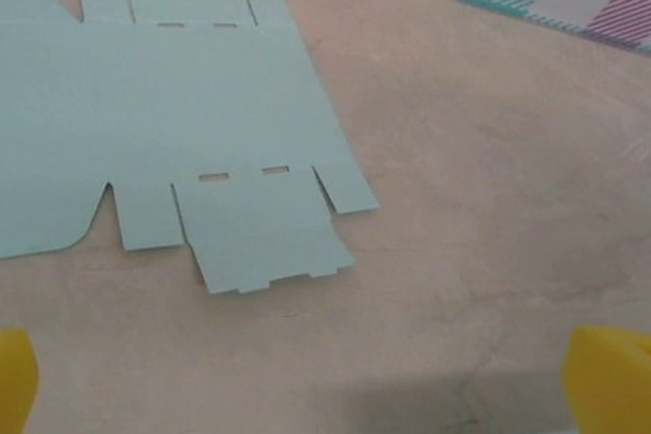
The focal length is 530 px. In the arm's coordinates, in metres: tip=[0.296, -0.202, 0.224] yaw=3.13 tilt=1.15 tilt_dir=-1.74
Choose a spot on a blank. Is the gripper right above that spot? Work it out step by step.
Blank: at (101, 135)
Spot straight below the gripper: below the image
Offset right in the image ≈ -0.064 m
Offset up in the image ≈ 0.196 m
Image right, in the arm's axes = (cos(yaw), sin(yaw)) = (cos(3.13), sin(3.13)) = (-1.000, 0.012)
Image up, in the arm's axes = (-sin(yaw), cos(yaw)) = (-0.012, -1.000)
Move = offset right × image right + offset up × image up = -0.064 × (-1.000, 0.012) + 0.196 × (-0.012, -1.000) = (0.062, -0.197) m
New position = tip + move = (0.296, -0.202) + (0.062, -0.197) = (0.358, -0.399) m
Length of the move = √(0.062² + (-0.197)²) = 0.207 m
Lined up (within 0.02 m)? 0.207 ≥ 0.02, so no
